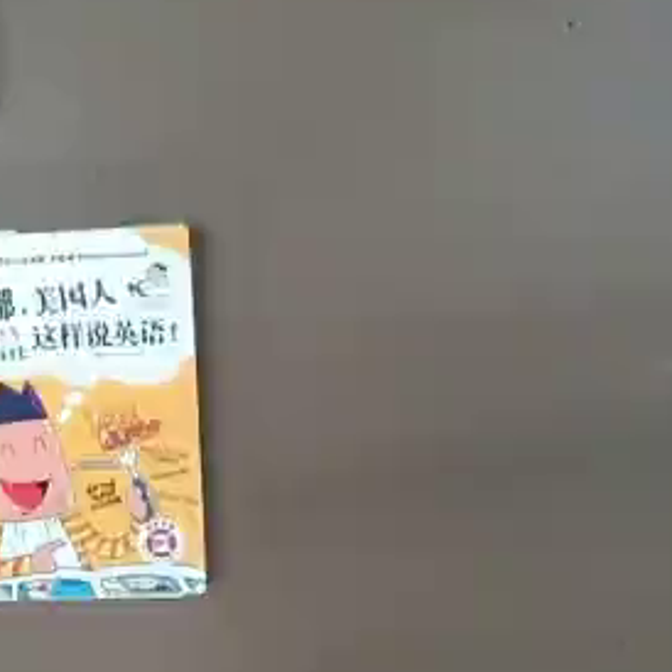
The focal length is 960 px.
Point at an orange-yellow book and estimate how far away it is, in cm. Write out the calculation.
Pixel: (60, 410)
Opposite edges: (46, 234), (63, 599)
Apparent size = √((63 - 46)² + (599 - 234)²) = 365 px
Physical size ≈ 23.4 cm
Depth = focal length · physical size / apparent size = 960 · 23.4 / 365 = 61.5 cm
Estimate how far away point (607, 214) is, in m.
0.600
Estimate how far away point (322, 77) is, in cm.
58.3
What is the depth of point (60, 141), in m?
0.591
